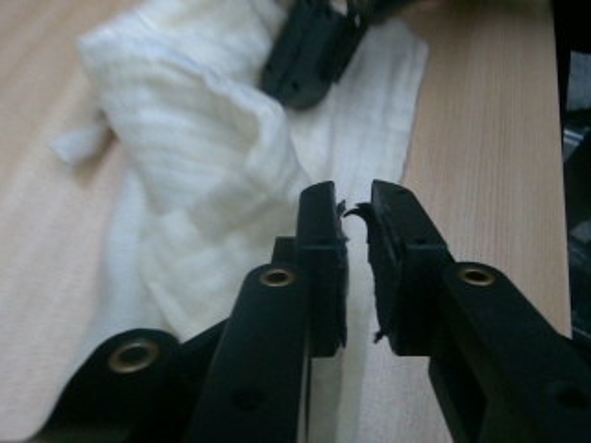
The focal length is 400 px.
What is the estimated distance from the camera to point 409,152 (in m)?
0.172

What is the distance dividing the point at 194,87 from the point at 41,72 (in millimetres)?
97

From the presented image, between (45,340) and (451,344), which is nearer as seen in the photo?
(451,344)

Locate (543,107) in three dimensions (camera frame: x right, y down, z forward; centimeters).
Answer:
(12.6, -5.8, 19.4)

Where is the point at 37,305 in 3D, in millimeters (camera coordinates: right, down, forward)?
(-80, 26, 130)

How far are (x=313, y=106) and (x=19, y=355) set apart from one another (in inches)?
5.10

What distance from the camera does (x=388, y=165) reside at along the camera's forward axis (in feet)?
0.546

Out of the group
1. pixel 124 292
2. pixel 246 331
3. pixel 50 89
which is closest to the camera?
pixel 246 331

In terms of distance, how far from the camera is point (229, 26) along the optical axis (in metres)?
0.152

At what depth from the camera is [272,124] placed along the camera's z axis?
0.339 feet

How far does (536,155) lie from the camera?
0.180 metres

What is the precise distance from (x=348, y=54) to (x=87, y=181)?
105 mm

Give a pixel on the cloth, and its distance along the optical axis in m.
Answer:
(202, 155), 0.127 m

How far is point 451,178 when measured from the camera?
0.169 meters

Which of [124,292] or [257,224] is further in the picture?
[124,292]

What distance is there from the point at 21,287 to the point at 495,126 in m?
0.200

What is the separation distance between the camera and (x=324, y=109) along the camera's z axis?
0.551 ft

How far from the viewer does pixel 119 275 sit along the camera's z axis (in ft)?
0.446
